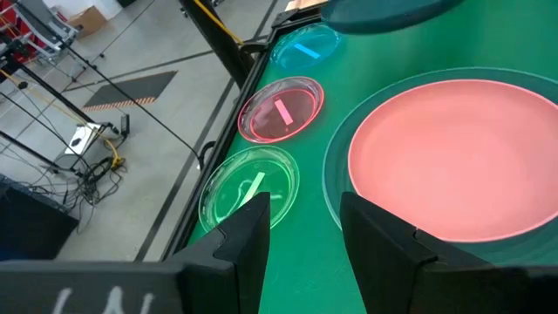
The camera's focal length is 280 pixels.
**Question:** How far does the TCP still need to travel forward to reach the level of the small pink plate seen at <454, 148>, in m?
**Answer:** 0.181 meters.

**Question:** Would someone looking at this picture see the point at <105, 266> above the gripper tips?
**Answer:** No.

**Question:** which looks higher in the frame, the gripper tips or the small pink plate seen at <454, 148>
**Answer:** The small pink plate seen at <454, 148>.

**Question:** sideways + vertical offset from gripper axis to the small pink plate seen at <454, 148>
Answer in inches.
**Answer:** Right by 6.6 inches / down by 1.3 inches.

